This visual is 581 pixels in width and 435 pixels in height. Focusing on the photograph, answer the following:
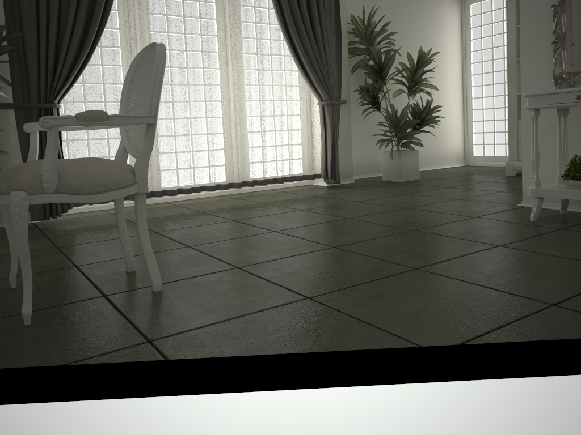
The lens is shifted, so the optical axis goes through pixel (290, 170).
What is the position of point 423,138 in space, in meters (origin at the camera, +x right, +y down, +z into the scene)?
(1.87, -0.45, 7.04)

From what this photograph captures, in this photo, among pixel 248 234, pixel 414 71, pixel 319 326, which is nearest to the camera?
pixel 319 326

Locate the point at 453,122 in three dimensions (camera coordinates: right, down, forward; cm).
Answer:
(240, -71, 738)

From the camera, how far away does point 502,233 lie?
2.85 meters

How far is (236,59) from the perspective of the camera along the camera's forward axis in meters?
5.03

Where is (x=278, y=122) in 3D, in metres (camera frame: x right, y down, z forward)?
(-0.12, -0.50, 5.26)

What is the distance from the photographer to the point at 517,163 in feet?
18.8

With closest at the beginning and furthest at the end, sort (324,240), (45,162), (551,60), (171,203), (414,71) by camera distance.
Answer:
(45,162), (324,240), (551,60), (171,203), (414,71)

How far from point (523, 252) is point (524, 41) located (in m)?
1.90

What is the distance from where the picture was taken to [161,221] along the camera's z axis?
383 centimetres

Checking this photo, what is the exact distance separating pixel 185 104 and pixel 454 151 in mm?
4379

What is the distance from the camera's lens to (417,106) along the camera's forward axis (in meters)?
5.83

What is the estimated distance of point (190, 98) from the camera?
477 cm

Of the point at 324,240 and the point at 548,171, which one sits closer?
the point at 324,240

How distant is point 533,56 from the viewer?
11.8 feet

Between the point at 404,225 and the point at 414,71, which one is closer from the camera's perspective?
the point at 404,225

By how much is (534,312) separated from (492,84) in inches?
238

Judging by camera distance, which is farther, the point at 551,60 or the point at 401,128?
the point at 401,128

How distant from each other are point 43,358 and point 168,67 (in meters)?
3.47

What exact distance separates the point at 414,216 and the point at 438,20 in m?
4.53

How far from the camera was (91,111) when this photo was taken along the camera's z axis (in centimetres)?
185

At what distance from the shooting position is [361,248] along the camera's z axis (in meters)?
2.66

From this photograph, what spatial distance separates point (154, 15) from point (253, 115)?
1.35m
